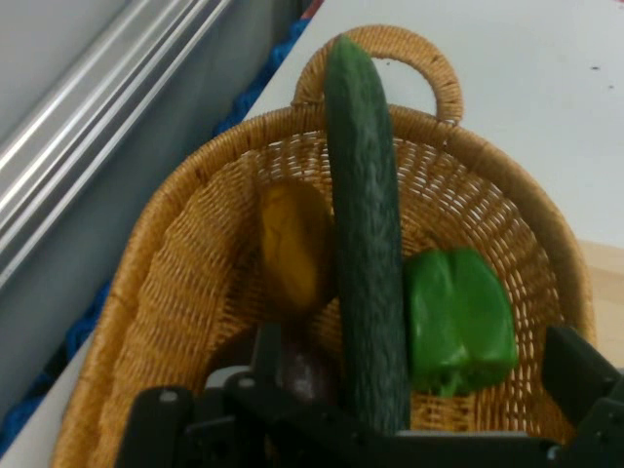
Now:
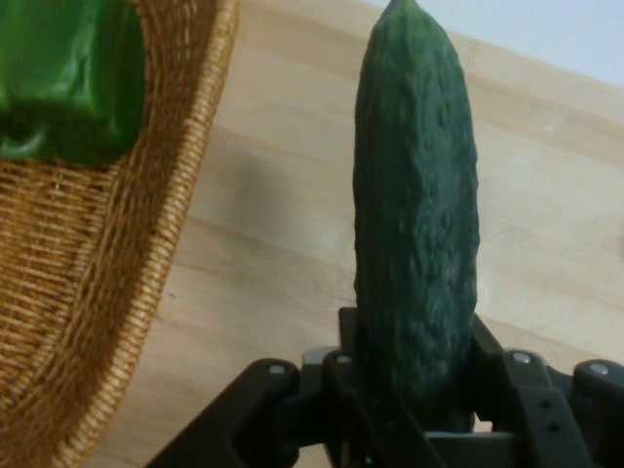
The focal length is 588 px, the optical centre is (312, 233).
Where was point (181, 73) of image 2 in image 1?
[525, 318]
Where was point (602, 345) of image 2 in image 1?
out of view
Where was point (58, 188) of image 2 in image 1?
[434, 412]
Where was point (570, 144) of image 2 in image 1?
out of view
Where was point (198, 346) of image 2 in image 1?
out of view
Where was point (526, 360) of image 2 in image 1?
out of view
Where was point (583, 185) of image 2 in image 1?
out of view
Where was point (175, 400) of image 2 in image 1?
out of view
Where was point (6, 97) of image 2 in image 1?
[462, 355]
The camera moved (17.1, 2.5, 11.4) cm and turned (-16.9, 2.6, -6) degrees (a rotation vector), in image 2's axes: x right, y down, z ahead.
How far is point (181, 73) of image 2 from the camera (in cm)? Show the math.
Same point in image 1: (525, 318)
Lens distortion: small
Corrected for the turn = (525, 318) rotated by (16.9, -2.6, 6) degrees = (494, 164)
Parallax in x = 494 - 181 = 313 px
Pixels from centre = 494 - 312 = 182 px
Depth = (focal length * move right - pixels from centre * move ahead) / parallax = (588 * 17.1 - 182 * 11.4) / 313 = (10054.8 - 2074.8) / 313 = 7980 / 313 = 25.5 cm
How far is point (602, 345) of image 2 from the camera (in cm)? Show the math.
Same point in image 1: out of view, so can't triangulate
Depth by eye: about 28.8 cm
